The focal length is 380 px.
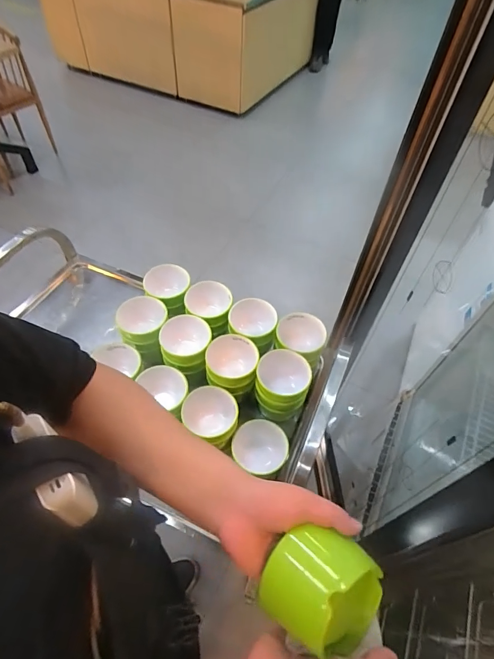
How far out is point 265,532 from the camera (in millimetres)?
379

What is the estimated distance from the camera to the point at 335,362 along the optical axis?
839mm

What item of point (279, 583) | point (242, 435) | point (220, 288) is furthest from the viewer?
point (220, 288)

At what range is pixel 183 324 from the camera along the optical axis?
33.99 inches

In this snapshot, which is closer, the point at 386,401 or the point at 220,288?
the point at 220,288

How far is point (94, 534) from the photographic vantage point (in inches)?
11.38

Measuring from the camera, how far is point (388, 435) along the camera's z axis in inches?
50.47

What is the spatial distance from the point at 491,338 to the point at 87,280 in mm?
1107

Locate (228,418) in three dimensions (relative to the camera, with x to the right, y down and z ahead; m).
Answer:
(-0.038, 0.187, 0.798)

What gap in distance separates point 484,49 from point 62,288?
106.2 cm

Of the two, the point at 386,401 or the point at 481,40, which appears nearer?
the point at 481,40

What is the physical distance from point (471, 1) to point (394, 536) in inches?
38.76

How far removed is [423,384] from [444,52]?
0.949m

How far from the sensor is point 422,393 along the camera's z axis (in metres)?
1.243

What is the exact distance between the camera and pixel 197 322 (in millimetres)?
857

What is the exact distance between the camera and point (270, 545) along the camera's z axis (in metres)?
0.380

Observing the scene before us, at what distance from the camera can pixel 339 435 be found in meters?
1.437

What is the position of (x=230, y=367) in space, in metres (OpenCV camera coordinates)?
(-0.035, 0.084, 0.831)

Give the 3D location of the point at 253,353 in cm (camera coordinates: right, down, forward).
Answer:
(1.4, 5.1, 83.2)

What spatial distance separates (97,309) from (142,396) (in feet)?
2.237

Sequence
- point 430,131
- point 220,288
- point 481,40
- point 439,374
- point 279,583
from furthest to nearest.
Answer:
1. point 439,374
2. point 220,288
3. point 430,131
4. point 481,40
5. point 279,583

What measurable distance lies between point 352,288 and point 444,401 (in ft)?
1.660

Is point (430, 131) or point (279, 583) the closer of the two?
point (279, 583)
